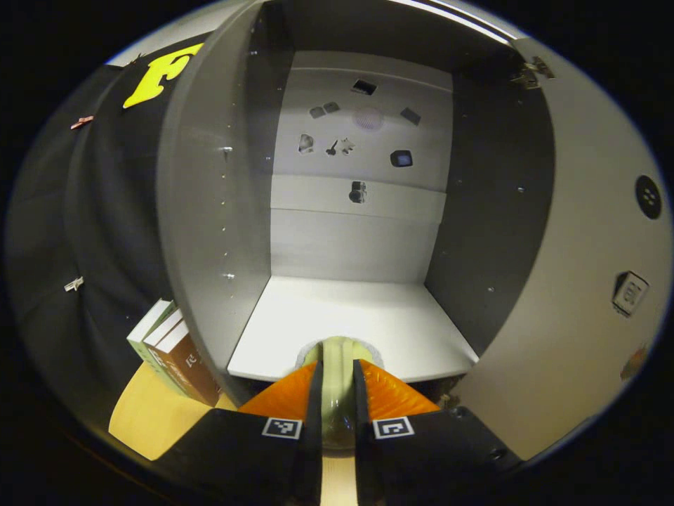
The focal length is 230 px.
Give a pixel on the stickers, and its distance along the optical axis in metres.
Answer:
(347, 146), 0.402 metres

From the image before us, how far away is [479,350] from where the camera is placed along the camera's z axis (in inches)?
10.02

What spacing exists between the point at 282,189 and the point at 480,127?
0.403m

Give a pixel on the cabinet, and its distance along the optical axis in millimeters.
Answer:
(208,211), 193 millimeters

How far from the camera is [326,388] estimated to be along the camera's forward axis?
0.100 meters

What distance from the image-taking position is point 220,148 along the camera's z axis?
186mm

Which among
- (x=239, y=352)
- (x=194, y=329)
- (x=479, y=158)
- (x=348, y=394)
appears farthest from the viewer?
(x=479, y=158)

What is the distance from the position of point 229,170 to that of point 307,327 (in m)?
0.274

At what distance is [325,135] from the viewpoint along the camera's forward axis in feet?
1.285

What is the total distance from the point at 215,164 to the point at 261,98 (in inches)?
6.83

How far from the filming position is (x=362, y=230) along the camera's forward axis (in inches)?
18.19

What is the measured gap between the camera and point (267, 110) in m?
0.290

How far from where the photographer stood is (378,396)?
0.083m

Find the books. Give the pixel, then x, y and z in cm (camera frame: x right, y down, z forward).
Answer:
[173, 359], at (-28.8, 21.1, 27.4)

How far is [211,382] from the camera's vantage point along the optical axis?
1.226 ft

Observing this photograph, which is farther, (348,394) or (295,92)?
(295,92)

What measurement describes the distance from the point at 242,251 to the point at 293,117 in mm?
319

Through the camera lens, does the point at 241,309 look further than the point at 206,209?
Yes

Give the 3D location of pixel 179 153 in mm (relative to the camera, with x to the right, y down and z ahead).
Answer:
(-121, -88, 125)

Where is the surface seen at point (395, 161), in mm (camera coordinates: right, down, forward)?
(120, -211, 414)
